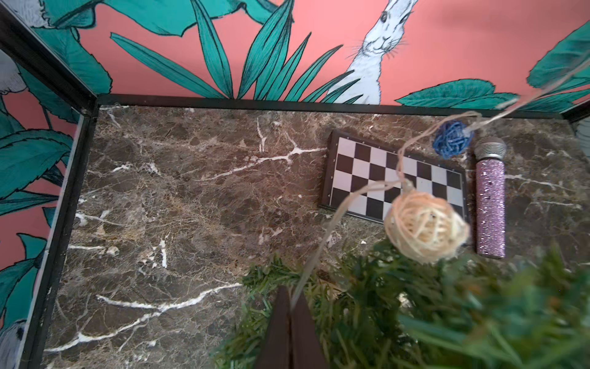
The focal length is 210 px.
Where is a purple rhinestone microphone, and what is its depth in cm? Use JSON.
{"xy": [490, 148], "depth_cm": 42.9}
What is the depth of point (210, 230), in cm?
33.7
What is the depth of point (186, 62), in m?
0.355
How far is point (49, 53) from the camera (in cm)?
31.2
